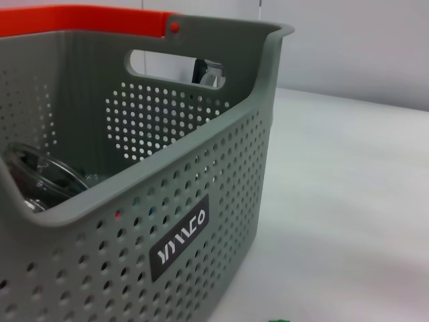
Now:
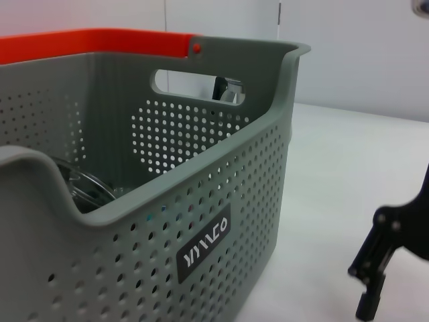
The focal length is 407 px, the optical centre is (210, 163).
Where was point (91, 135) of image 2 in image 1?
[62, 119]
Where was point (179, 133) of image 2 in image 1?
[157, 118]
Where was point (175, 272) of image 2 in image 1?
[148, 270]
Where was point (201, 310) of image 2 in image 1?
[177, 307]
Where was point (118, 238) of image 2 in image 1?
[81, 237]
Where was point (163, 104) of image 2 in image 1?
[139, 87]
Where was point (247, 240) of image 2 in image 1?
[226, 232]
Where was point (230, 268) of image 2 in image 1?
[208, 262]
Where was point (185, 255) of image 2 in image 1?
[159, 252]
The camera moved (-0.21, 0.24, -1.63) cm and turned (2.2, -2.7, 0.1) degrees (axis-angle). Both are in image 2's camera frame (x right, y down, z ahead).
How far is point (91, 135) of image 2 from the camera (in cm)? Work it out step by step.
Same point in image 1: (62, 119)
Lens distortion: small
With the camera's turn undone = (62, 119) rotated by (-2.2, 2.7, -0.1) degrees = (84, 136)
Disparity in x = 84 − 91 = -7 px, too small to triangulate
Depth ≈ 45.9 cm
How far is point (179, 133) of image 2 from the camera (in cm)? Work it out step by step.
Same point in image 1: (157, 118)
Lens distortion: small
With the camera's turn undone = (157, 118) rotated by (-2.2, 2.7, -0.1) degrees = (176, 134)
Disparity in x = 176 − 179 = -3 px, too small to triangulate
Depth ≈ 44.9 cm
